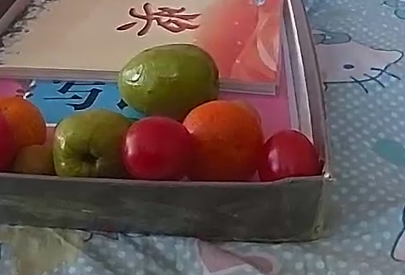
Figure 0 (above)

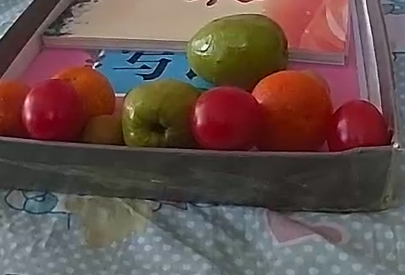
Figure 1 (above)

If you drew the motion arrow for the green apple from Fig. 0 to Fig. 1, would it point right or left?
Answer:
right
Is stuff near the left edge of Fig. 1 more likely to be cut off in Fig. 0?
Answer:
yes
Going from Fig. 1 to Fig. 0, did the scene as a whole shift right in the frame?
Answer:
no
